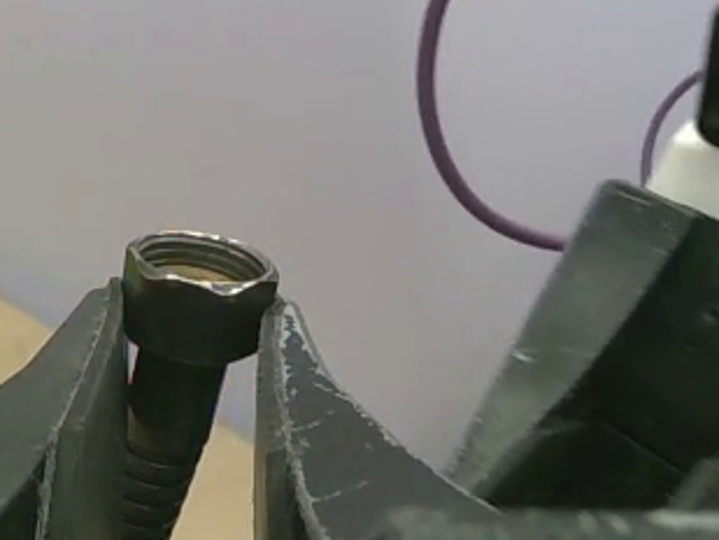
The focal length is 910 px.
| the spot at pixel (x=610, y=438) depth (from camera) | 21.0 centimeters |
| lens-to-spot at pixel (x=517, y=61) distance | 82.6 centimeters |
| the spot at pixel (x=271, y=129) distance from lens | 89.7 centimeters |
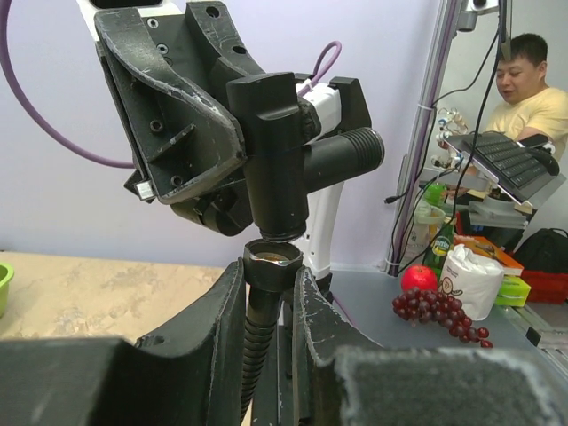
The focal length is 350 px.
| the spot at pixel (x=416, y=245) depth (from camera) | 89.9 centimeters |
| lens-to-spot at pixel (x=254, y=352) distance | 14.6 centimeters |
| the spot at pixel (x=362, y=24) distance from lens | 70.8 centimeters |
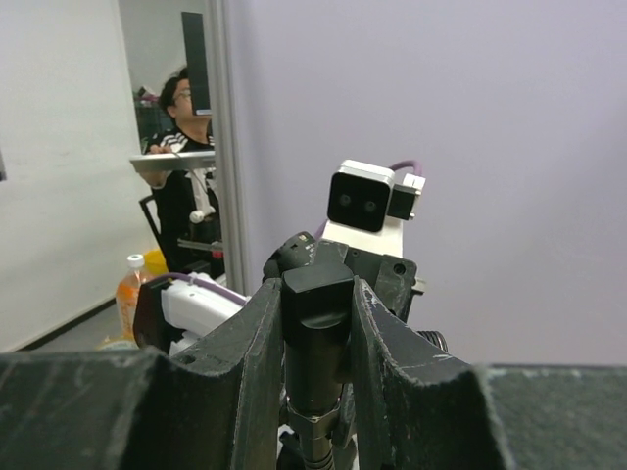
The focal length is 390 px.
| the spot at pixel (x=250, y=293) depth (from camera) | 76.3 centimeters |
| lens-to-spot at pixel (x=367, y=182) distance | 26.0 centimeters |
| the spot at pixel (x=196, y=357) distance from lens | 7.4 centimeters |
